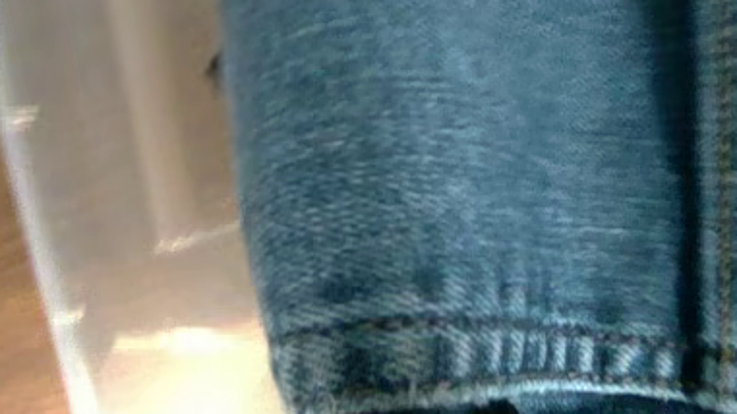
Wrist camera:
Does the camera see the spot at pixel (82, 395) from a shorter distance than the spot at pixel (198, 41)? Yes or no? No.
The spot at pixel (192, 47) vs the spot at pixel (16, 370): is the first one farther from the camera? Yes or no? No.
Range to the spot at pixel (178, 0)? 279 mm.
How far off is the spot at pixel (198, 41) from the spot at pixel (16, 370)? 202 mm.
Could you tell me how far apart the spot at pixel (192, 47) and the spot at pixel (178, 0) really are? 20 mm.
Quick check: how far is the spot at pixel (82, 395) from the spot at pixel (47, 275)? 65 mm.
